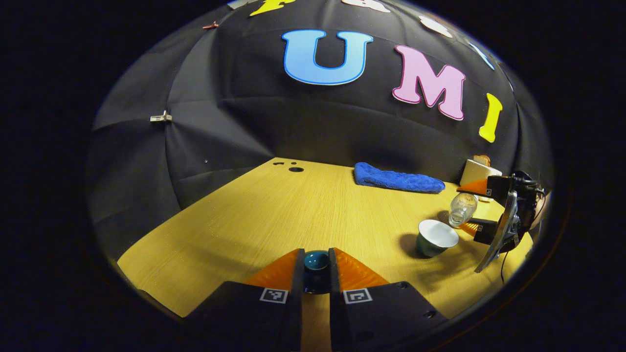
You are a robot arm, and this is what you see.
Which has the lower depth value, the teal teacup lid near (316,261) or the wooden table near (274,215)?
teal teacup lid
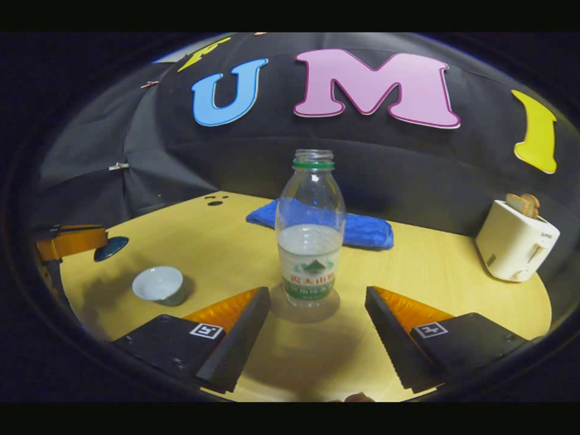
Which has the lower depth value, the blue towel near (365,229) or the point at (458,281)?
point at (458,281)
